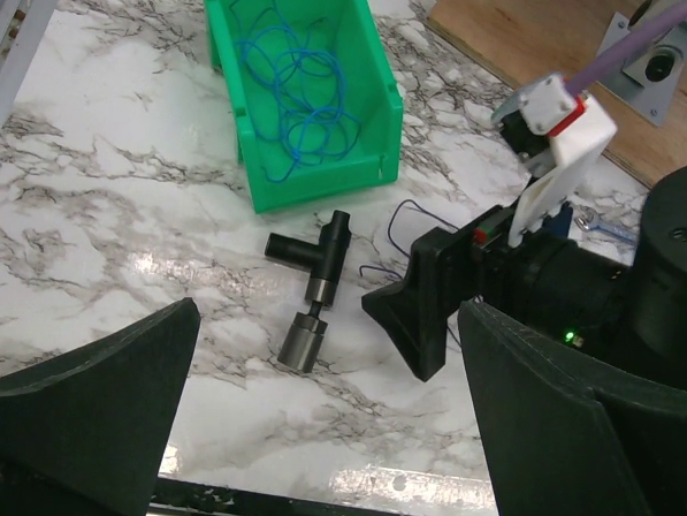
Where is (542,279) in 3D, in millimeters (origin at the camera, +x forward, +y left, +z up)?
(232, -104, -11)

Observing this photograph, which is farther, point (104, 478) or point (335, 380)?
point (335, 380)

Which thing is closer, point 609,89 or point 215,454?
point 215,454

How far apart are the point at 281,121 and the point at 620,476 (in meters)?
0.370

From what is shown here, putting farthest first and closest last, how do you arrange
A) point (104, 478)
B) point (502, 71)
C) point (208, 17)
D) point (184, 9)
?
point (502, 71) → point (184, 9) → point (208, 17) → point (104, 478)

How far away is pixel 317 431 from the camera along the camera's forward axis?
1.146ft

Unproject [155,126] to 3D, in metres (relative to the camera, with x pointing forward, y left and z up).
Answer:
(0.367, 0.153, 0.107)

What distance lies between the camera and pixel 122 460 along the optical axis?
0.098 m

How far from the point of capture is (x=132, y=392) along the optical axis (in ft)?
0.339

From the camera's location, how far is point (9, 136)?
34.1 cm

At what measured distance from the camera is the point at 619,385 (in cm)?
7.8

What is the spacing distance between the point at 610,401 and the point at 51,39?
17.67 inches

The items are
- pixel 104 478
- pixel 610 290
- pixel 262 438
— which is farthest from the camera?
pixel 262 438

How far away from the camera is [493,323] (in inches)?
4.75

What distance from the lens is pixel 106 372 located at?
0.092 metres

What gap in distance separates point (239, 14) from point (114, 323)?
0.862 feet

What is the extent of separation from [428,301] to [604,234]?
1.005 feet

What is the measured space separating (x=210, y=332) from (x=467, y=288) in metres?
0.200

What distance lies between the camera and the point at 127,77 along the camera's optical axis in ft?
1.211

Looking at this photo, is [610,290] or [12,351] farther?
[12,351]

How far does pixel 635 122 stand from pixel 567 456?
508mm

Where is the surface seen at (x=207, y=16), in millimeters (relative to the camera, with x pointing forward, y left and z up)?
(317, 96, 171)

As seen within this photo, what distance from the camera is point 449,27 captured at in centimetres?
43.8
